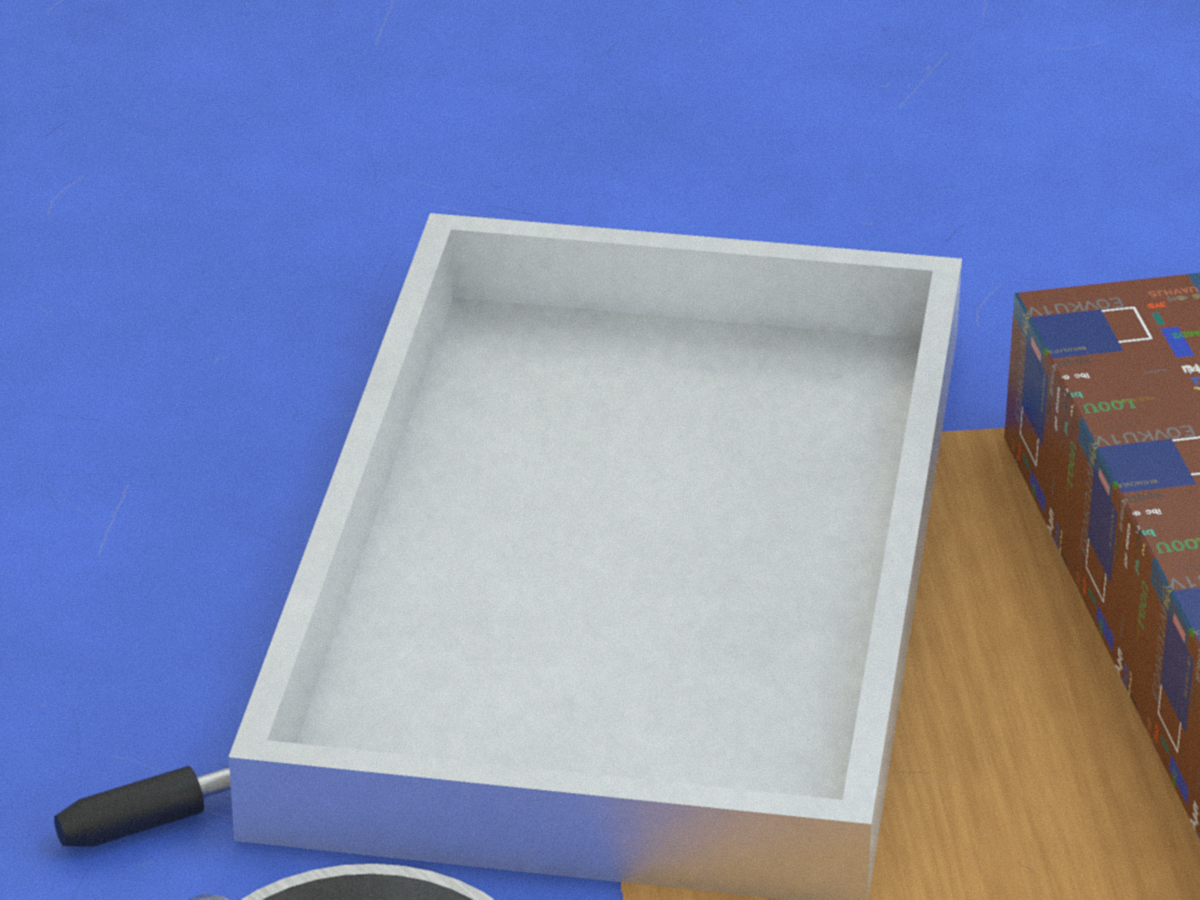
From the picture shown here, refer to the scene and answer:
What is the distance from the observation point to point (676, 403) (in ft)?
3.752

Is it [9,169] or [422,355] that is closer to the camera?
[422,355]

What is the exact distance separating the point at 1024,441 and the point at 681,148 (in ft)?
0.671

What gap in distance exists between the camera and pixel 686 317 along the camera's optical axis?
1.180 meters

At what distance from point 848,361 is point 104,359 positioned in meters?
0.219

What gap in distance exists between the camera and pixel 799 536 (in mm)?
1091

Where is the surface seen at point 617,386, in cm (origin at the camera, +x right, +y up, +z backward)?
(0.5, 1.8, -115.1)

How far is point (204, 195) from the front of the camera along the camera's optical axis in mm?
1245

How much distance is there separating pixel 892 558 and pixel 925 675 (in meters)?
0.032

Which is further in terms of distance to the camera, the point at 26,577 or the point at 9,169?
the point at 9,169

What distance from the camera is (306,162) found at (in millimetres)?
1261

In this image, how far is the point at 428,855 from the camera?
984mm

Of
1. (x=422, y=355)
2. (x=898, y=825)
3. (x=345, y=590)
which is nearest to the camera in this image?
(x=898, y=825)

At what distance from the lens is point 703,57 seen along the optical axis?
1.316m

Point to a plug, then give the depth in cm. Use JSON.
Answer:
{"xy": [137, 806], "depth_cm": 98.8}

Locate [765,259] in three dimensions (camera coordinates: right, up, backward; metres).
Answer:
(0.049, 0.056, -1.164)

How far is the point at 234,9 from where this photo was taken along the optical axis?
1.343 metres

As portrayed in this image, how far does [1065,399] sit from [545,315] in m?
0.184
